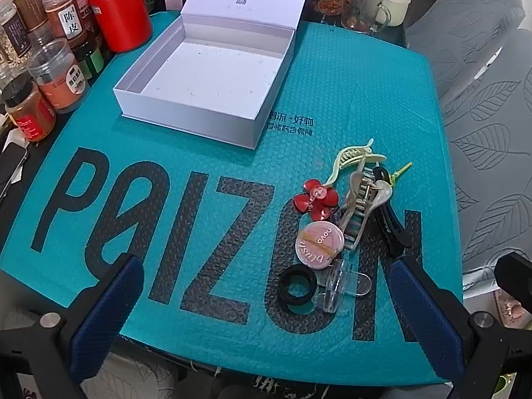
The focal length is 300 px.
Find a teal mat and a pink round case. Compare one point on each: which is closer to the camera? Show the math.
Teal mat: at (178, 180), depth ~ 37.5 cm
Pink round case: at (319, 244), depth ~ 31.7 cm
Depths: 31.7 < 37.5
Closer: pink round case
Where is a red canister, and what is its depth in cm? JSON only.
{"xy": [120, 10], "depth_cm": 45.0}
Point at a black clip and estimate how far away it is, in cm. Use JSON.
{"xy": [390, 224], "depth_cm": 32.5}
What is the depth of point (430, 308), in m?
0.07
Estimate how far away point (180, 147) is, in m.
0.40
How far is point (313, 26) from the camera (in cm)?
55.1
